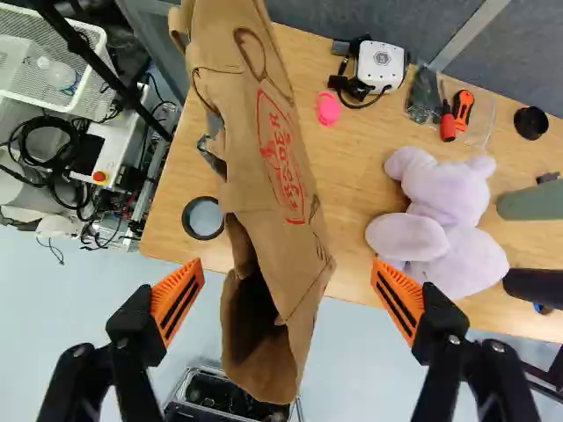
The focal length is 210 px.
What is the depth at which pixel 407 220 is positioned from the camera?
37.3 cm

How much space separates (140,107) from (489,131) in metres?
0.925

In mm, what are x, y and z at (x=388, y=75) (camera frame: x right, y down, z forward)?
(217, -316, 456)

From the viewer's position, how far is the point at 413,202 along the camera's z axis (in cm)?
42.7

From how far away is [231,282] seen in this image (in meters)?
0.144

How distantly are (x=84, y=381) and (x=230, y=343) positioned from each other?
74 millimetres

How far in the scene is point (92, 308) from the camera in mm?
1027

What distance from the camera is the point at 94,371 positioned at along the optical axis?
100mm

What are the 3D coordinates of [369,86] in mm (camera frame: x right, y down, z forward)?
(180, -299, 470)

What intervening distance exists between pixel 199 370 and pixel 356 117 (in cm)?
118.1

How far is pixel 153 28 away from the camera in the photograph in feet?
2.082

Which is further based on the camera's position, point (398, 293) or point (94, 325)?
point (94, 325)

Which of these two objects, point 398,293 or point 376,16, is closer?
point 398,293

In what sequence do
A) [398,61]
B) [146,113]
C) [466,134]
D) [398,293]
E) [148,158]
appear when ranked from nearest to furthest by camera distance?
1. [398,293]
2. [398,61]
3. [466,134]
4. [146,113]
5. [148,158]

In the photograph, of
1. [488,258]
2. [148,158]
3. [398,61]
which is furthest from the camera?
[148,158]

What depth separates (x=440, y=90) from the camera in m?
0.520

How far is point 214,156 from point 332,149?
1.260ft

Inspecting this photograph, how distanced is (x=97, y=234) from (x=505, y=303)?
1.194 metres

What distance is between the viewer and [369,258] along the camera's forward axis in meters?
0.470

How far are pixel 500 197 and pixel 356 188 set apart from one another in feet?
1.207

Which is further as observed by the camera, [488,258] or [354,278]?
[354,278]

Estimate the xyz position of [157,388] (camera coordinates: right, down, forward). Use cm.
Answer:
(-64.3, 82.4, 101.7)

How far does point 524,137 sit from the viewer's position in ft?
1.754
